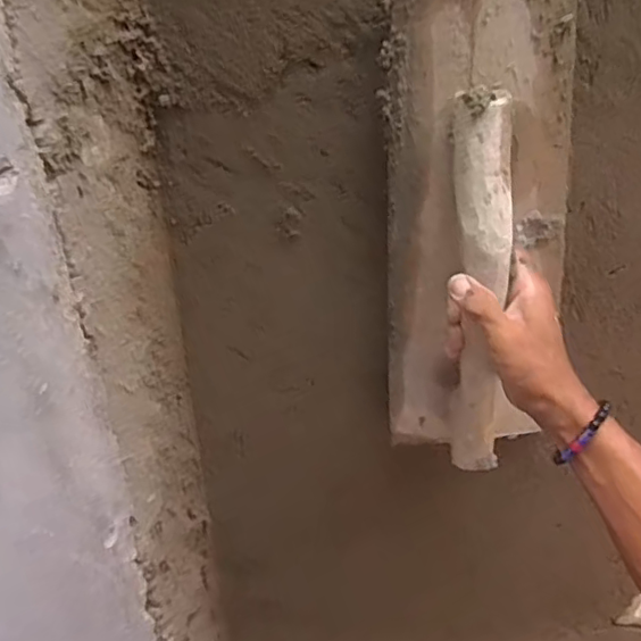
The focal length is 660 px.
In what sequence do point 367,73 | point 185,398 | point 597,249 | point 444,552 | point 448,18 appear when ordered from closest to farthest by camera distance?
1. point 448,18
2. point 367,73
3. point 597,249
4. point 185,398
5. point 444,552

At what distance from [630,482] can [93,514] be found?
38.9 cm

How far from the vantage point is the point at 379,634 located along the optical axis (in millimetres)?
941

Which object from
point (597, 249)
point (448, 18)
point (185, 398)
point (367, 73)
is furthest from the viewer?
point (185, 398)

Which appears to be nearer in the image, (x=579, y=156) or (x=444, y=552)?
(x=579, y=156)

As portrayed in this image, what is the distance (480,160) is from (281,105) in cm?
15.0

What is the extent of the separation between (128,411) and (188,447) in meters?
0.136

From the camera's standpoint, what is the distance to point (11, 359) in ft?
1.328

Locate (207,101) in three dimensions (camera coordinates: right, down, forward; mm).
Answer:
(-77, -157, 477)

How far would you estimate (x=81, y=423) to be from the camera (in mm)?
490

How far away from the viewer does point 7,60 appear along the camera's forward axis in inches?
13.87

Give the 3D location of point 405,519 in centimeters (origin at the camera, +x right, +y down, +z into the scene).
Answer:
(10.4, 22.9, 77.4)

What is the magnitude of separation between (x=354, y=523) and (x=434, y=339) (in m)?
0.313

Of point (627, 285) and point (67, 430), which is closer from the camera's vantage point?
point (67, 430)

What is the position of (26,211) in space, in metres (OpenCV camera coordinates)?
(-0.159, -0.062, 0.389)

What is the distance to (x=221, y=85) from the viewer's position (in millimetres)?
469

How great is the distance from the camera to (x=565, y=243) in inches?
19.95

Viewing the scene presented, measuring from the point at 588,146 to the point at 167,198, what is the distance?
0.324m

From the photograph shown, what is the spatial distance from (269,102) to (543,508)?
523 mm

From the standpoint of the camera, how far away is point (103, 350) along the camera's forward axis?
1.638 ft

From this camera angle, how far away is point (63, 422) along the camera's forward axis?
468 millimetres

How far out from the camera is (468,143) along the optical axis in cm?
42.1

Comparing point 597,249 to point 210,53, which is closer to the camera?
point 210,53
